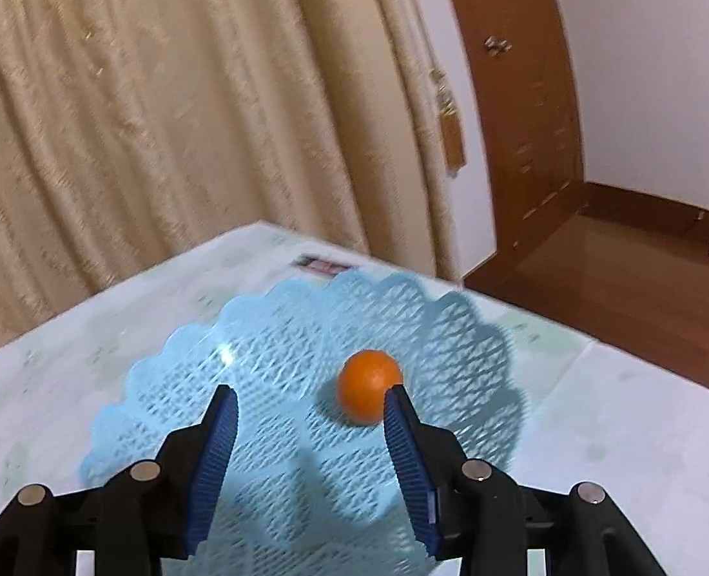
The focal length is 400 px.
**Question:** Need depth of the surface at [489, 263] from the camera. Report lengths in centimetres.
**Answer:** The camera is 153.5 cm from the surface at [489, 263].

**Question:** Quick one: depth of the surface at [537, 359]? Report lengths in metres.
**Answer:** About 0.225 m from the camera.

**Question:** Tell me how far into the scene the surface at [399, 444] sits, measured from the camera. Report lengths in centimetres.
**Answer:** I'd estimate 9.8 cm.

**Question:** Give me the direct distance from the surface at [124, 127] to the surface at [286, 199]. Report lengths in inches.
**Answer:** 14.5 in

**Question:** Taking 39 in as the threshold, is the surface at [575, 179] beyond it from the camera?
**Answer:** Yes

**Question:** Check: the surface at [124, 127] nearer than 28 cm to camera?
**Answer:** No

